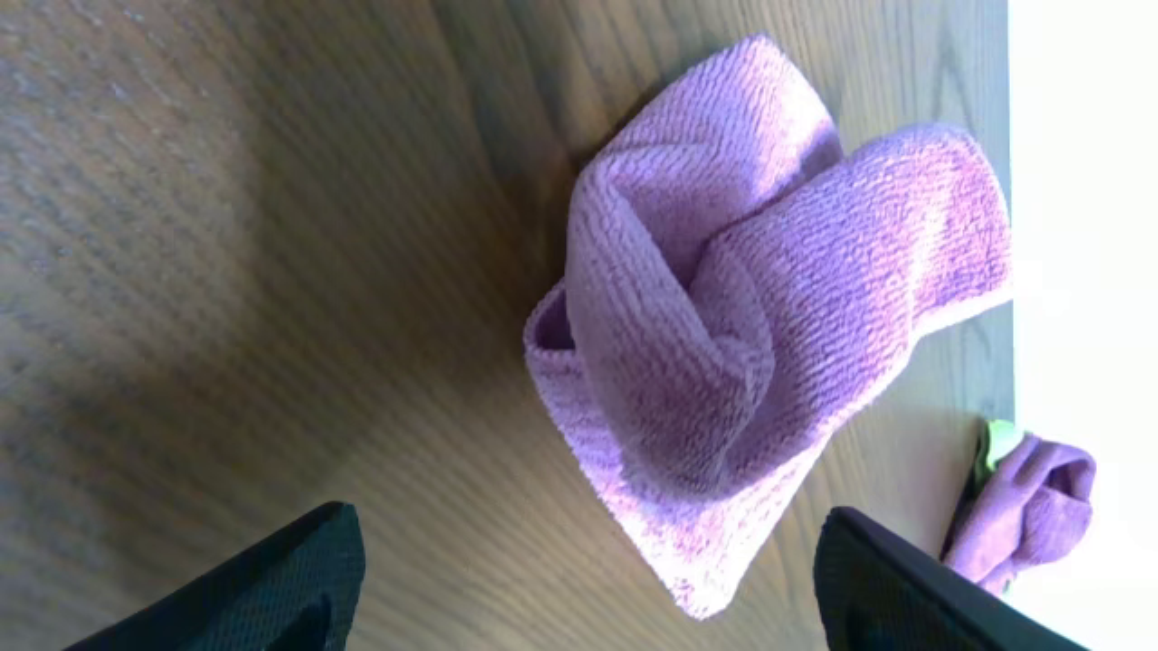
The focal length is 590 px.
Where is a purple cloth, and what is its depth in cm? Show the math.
Position in the image: (1023, 527)
Endpoints: (984, 488), (1074, 545)
Apparent span = √((1074 - 984)² + (545 - 488)²) = 107 px
Actual span ≈ 8.6 cm
Depth = focal length × actual span / apparent span = 590 × 8.6 / 107 = 47.4 cm
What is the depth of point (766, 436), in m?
0.114
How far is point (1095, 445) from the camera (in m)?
0.610
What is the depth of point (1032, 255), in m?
0.481
